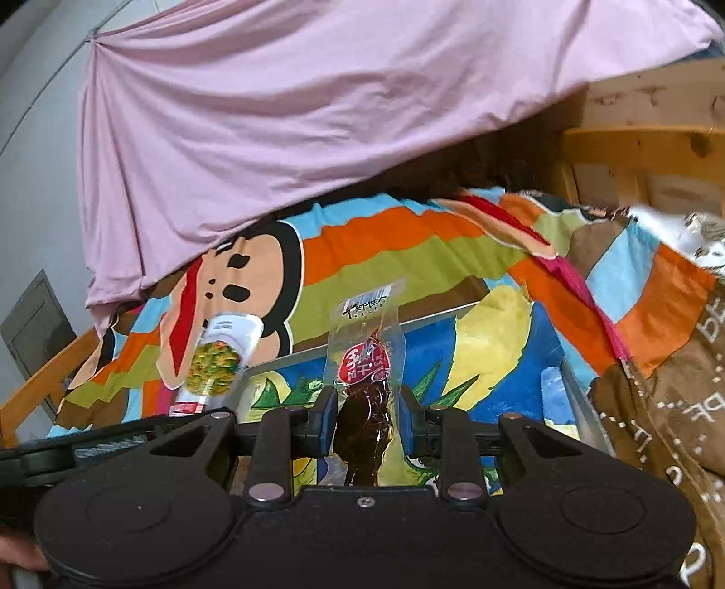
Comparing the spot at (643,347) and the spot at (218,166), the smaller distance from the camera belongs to the spot at (643,347).
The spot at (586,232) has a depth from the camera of 31.2 centimeters.
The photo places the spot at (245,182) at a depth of 58.8 centimeters.
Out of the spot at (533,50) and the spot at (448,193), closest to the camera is the spot at (533,50).
